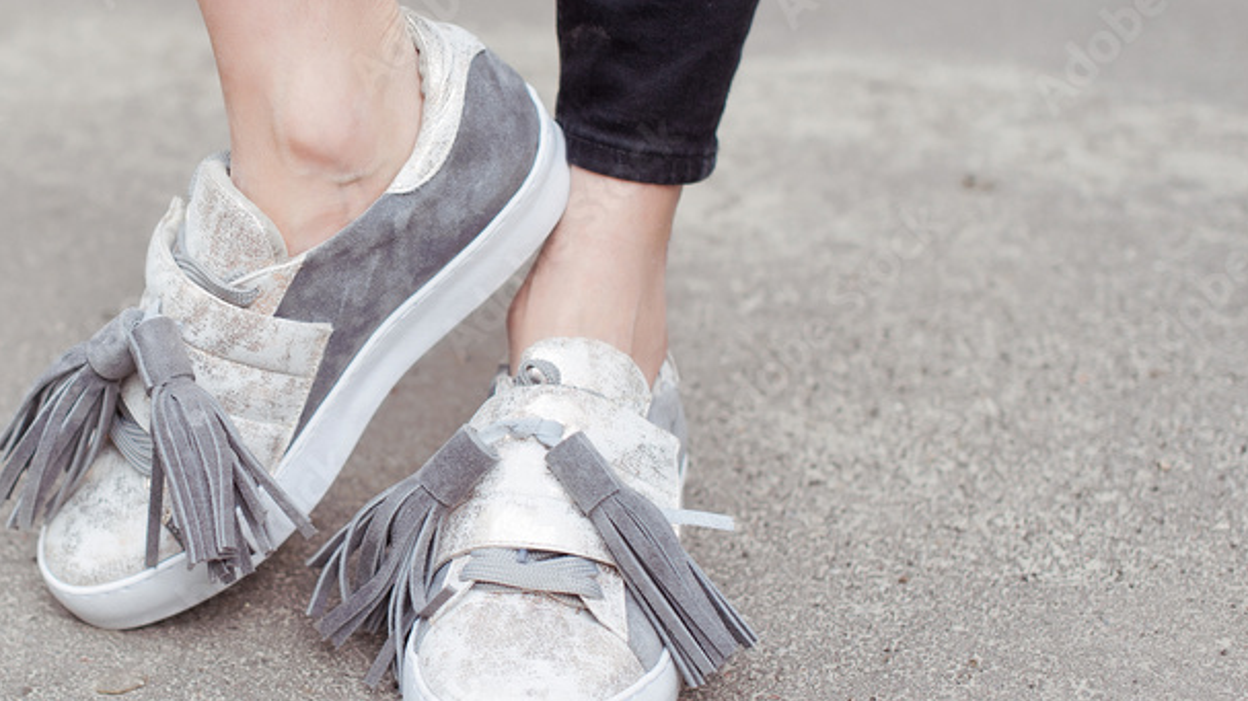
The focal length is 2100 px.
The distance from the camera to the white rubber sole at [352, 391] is seven hundred eighty millimetres.
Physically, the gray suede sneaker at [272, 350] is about two hundred forty-eight millimetres in length.
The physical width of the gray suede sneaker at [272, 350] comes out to one hundred five millimetres.
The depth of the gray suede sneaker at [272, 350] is seven hundred fifty-eight millimetres.
